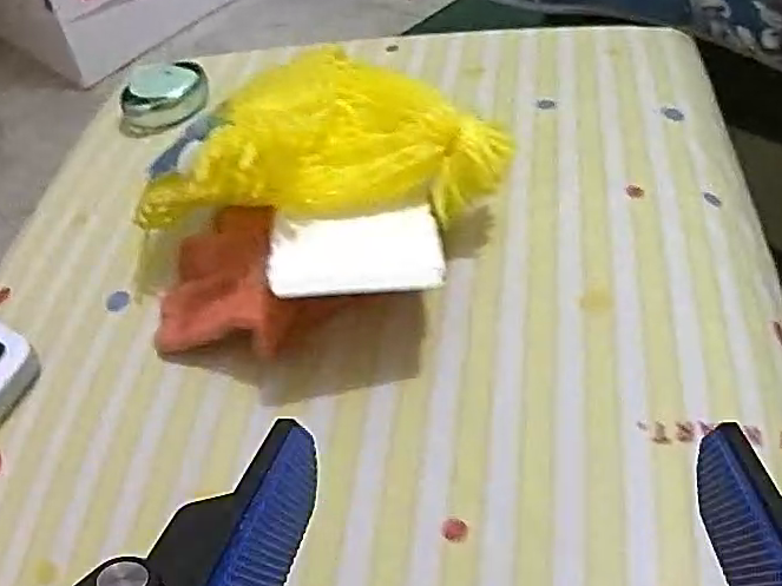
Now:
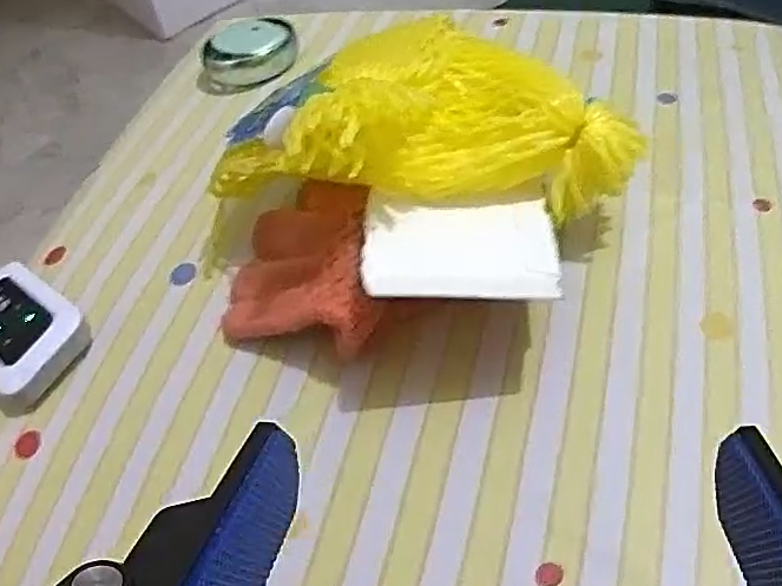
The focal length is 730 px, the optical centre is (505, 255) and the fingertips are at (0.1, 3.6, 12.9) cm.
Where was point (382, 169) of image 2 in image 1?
[283, 189]
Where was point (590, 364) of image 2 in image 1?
[481, 346]
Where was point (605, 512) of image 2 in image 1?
[501, 472]
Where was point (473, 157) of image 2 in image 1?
[361, 171]
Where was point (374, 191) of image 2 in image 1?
[278, 210]
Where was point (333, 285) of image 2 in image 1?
[247, 294]
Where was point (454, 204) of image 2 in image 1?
[349, 215]
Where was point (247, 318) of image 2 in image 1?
[175, 333]
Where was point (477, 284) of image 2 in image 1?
[368, 280]
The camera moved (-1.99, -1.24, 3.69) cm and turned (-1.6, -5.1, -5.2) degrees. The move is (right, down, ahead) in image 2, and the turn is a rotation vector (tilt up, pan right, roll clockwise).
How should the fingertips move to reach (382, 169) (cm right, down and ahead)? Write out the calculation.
Same point in image 1: (283, 189)
Lens distortion: too large to triangulate
Depth ~ 29.4 cm
Right of the camera = (x - centre x) * depth / focal length = (382 - 505) * 29.4 / 730 = -5.0 cm
Down from the camera = (y - centre y) * depth / focal length = (169 - 255) * 29.4 / 730 = -3.5 cm
Offset = (right, down, depth) - fingertips = (-5.0, -3.5, 29.4) - (0.1, 3.6, 12.9) = (-5.1, -7.1, 16.5) cm
Between the fingers? no
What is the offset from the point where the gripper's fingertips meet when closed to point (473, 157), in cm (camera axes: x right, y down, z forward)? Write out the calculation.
Same point in image 1: (361, 171)
Lens distortion: too large to triangulate
Depth ~ 29.7 cm
Right of the camera = (x - centre x) * depth / focal length = (473 - 505) * 29.7 / 730 = -1.3 cm
Down from the camera = (y - centre y) * depth / focal length = (157 - 255) * 29.7 / 730 = -4.0 cm
Offset = (right, down, depth) - fingertips = (-1.3, -4.0, 29.7) - (0.1, 3.6, 12.9) = (-1.4, -7.6, 16.8) cm
Between the fingers? no
